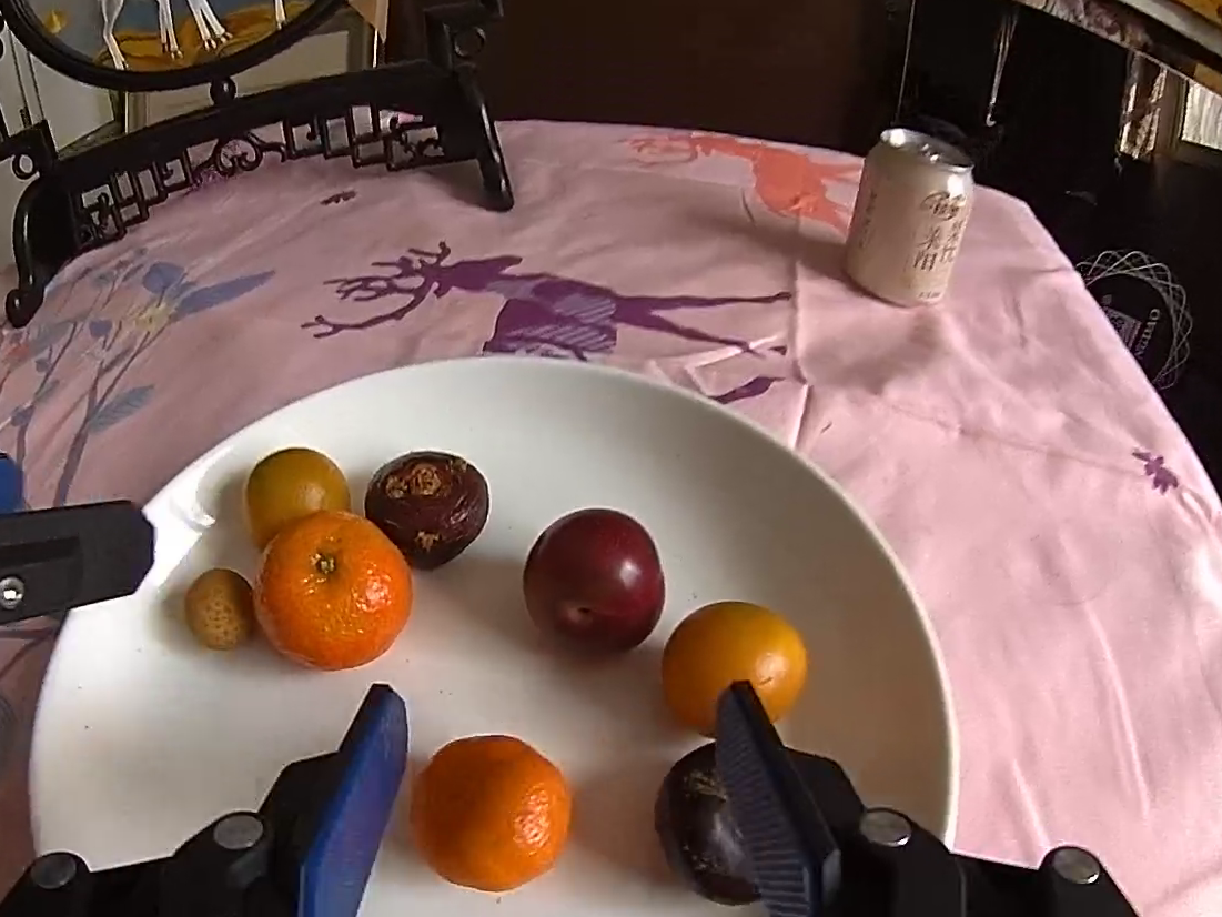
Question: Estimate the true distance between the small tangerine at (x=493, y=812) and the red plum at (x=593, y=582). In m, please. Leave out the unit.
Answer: 0.064

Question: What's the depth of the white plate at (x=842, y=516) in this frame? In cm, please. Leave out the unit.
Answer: 19.3

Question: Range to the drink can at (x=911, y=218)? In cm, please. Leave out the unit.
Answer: 29.5

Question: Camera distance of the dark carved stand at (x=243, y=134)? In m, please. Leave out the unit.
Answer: 0.392

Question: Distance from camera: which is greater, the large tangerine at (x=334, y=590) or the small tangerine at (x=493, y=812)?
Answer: large tangerine

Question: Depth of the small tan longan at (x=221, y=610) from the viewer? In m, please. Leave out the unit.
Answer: 0.184

